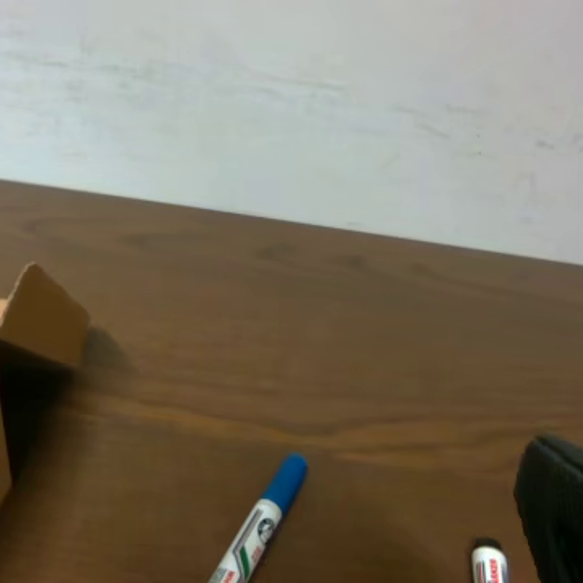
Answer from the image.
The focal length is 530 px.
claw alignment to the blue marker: 0.5 inches right; 5.6 inches down
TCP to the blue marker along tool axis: 4.8 inches
